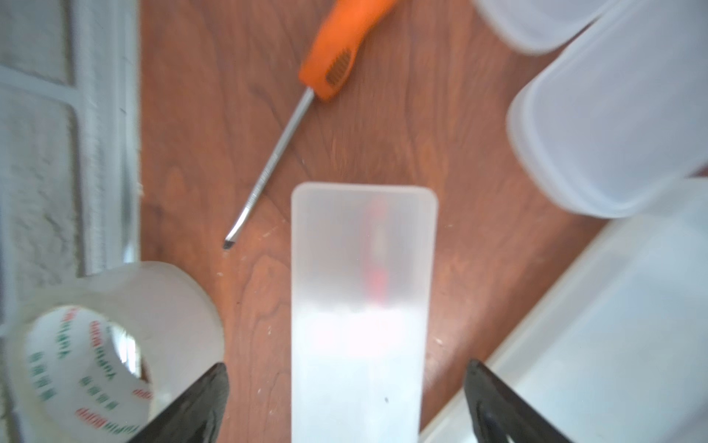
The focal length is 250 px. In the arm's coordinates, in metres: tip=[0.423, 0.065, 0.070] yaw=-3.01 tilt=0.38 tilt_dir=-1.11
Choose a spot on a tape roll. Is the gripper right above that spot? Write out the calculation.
Tape roll: at (82, 400)
Where the gripper would land: (360, 306)
Offset right in the picture ≈ -0.167 m
Offset up in the picture ≈ -0.052 m
Picture right, in the arm's axes = (cos(yaw), sin(yaw)) = (cos(-3.01), sin(-3.01)) = (-0.991, -0.131)
Picture up, in the arm's axes = (-sin(yaw), cos(yaw)) = (0.131, -0.991)
Move = offset right × picture right + offset up × picture up = -0.167 × (-0.991, -0.131) + (-0.052) × (0.131, -0.991) = (0.159, 0.073) m
Target = tip + move = (0.423, 0.065) + (0.159, 0.073) = (0.582, 0.138) m
Distance to move = √(0.159² + 0.073²) = 0.175 m
Lined up (within 0.02 m)? 0.175 ≥ 0.02, so no
